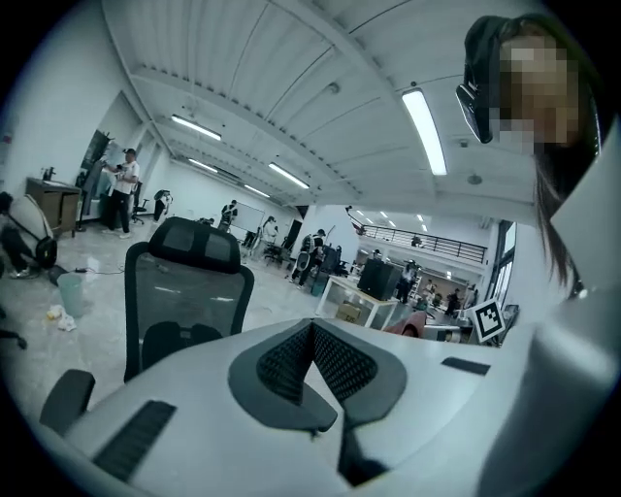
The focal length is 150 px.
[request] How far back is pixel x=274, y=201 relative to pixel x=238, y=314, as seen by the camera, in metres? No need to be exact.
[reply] about 4.8 m
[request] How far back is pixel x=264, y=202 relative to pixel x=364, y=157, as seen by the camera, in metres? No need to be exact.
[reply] about 2.9 m
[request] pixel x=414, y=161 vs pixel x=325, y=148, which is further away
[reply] pixel x=325, y=148
